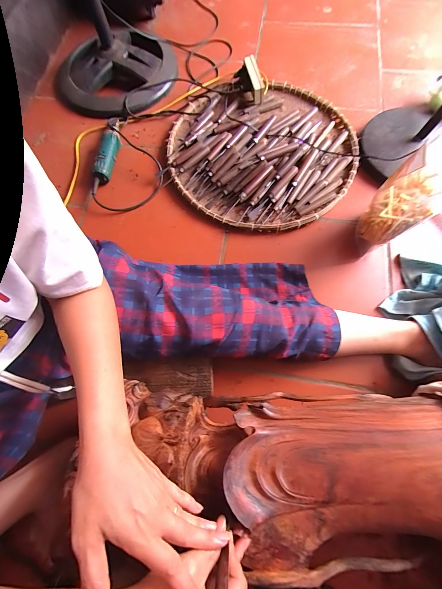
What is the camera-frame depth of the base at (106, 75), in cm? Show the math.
Edge pixels: (56, 74), (178, 74)
True span across the line of sight: about 40.3 cm
Span in pixels = 178 - 56 = 122 px
Focal length: about 250 px
Distance = focal length * true span / span in pixels = 250 * 40.3 / 122 = 82.6 cm
